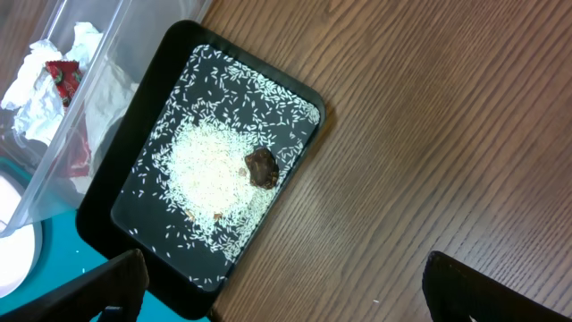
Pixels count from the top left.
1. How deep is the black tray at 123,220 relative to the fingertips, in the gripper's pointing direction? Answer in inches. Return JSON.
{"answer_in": 8.7}
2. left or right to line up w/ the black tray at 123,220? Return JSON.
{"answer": "left"}
